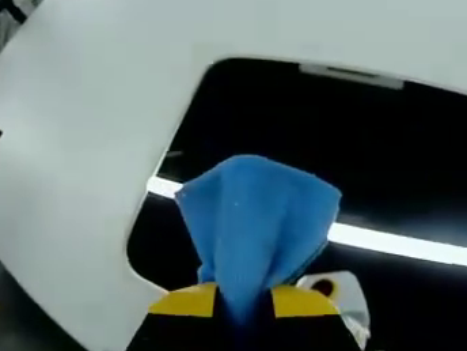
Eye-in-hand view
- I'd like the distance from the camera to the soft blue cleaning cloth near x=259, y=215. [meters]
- Depth: 0.109 meters.
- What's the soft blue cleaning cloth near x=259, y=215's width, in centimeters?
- Best guess: 6.0 centimeters.
